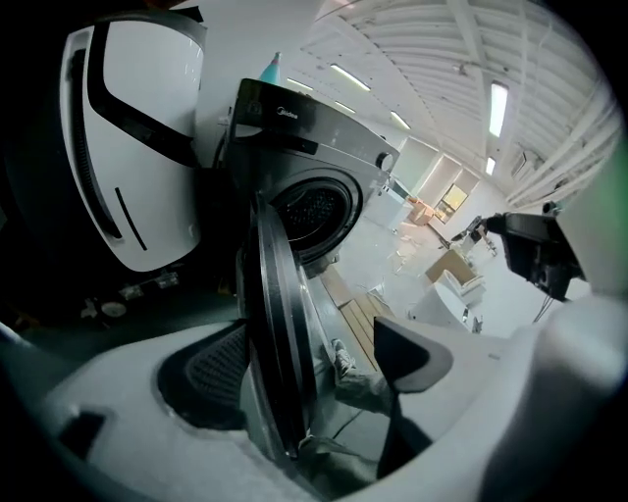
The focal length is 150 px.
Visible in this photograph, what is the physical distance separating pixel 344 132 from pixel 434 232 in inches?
230.10

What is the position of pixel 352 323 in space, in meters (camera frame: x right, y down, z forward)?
(0.273, 0.532, 0.958)

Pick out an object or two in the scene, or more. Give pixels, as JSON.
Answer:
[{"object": "door", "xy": [270, 342]}]

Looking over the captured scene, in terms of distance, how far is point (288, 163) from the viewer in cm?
33.2

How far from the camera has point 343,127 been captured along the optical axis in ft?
1.03

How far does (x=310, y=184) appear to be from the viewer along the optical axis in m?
0.42

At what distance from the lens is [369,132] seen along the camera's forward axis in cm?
35.5

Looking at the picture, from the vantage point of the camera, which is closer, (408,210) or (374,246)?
(374,246)

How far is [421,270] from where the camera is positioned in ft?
7.46

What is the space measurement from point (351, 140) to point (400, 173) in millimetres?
6066

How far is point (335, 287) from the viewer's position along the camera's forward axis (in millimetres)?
1006

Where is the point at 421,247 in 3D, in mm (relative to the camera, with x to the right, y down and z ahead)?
(2502, -3, 3012)

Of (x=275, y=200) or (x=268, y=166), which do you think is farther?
(x=275, y=200)

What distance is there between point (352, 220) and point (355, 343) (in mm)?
742

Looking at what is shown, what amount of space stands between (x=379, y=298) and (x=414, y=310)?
0.49 m

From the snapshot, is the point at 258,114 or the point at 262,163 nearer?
the point at 258,114

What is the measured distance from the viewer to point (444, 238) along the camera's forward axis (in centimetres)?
413.1

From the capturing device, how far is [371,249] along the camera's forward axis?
7.007 feet
